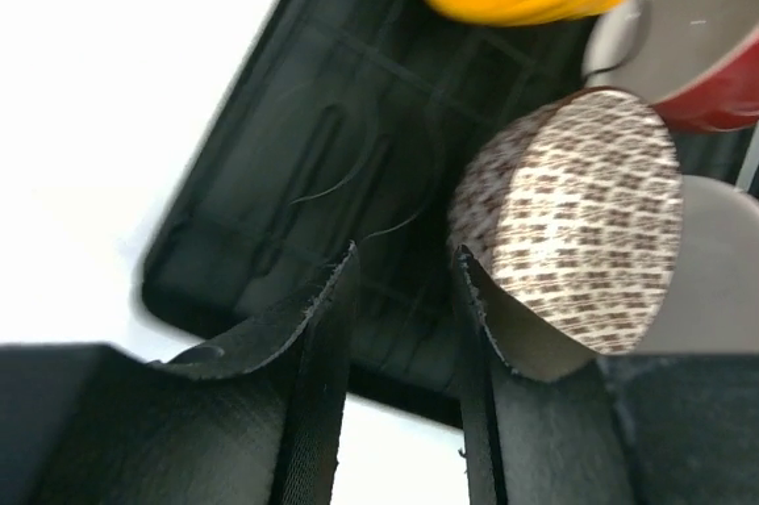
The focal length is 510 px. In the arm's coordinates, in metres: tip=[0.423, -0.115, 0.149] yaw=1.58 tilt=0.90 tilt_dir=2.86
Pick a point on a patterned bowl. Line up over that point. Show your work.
Patterned bowl: at (566, 208)
Where the gripper would land: (325, 240)
Gap right in the image: about 0.102 m
Gap up in the image: about 0.018 m
Image right, in the arm's axes = (cos(yaw), sin(yaw)) = (cos(1.58), sin(1.58)) = (-0.009, 1.000)
Image up, in the arm's axes = (-sin(yaw), cos(yaw)) = (-1.000, -0.009)
Move = gap right * image right + gap up * image up = 0.102 * (-0.009, 1.000) + 0.018 * (-1.000, -0.009) = (-0.019, 0.102) m
New position = tip + move = (0.423, -0.115) + (-0.019, 0.102) = (0.404, -0.013) m
Length of the move = sqrt((-0.019)^2 + 0.102^2) = 0.104 m
Already lined up (within 0.02 m)? 0.104 >= 0.02, so no
